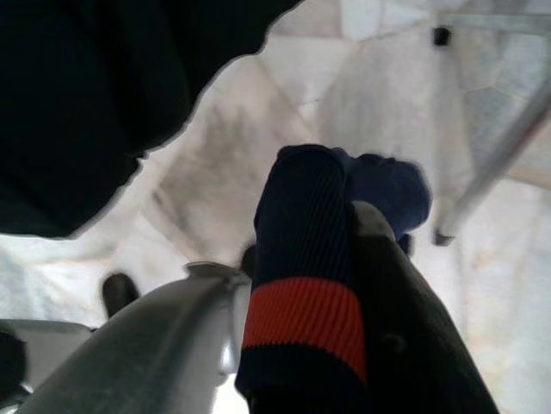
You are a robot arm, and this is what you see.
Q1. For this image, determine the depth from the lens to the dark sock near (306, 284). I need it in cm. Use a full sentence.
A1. The image puts the dark sock near (306, 284) at a depth of 6.2 centimetres.

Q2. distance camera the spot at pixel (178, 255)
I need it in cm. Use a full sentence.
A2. In this image, the depth of the spot at pixel (178, 255) is roughly 67.5 centimetres.

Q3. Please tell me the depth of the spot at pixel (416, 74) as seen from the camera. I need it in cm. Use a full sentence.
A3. The distance between the lens and the spot at pixel (416, 74) is 64.4 centimetres.

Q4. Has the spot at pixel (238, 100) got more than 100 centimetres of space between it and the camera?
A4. nope

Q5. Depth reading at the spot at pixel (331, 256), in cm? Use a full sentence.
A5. The spot at pixel (331, 256) lies at roughly 6.5 centimetres from the camera.

